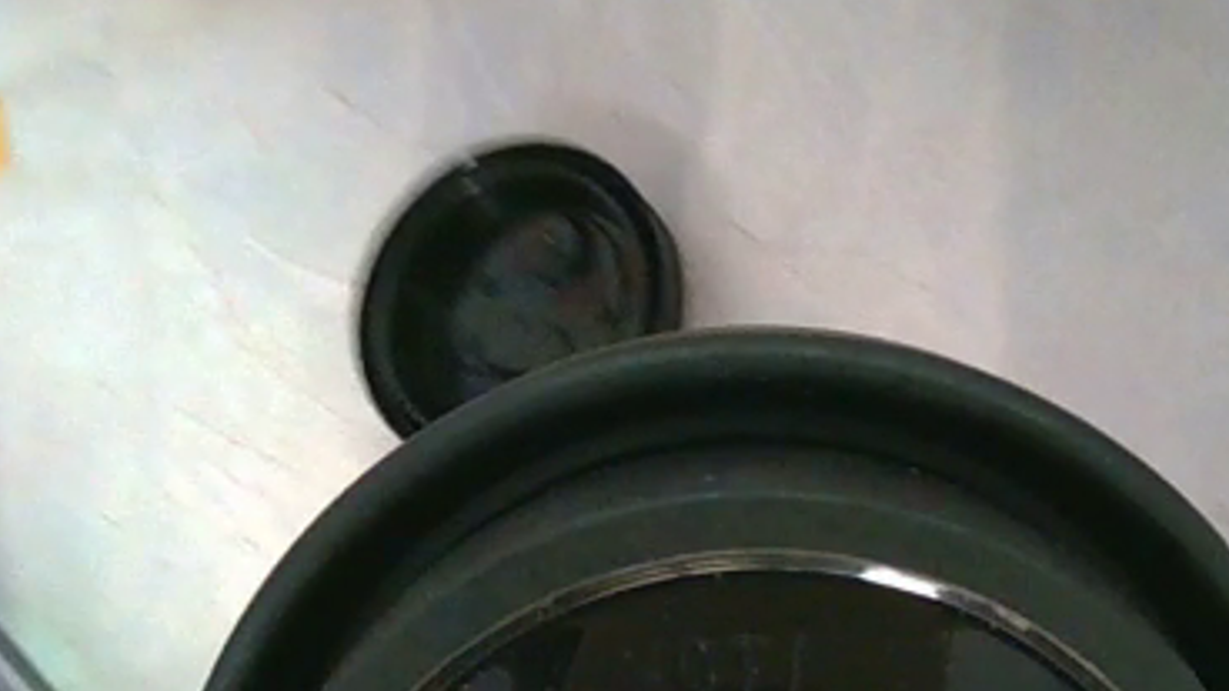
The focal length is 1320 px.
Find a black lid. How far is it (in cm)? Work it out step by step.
Pixel: (532, 255)
Endpoints: (361, 326), (650, 210)
Span in pixels = √((650 - 361)² + (326 - 210)²) = 311 px
True span ≈ 8.6 cm
Distance = focal length · true span / span in pixels = 1320 · 8.6 / 311 = 36.5 cm
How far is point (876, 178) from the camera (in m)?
0.347
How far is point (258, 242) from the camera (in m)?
0.423
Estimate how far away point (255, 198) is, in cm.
42.7
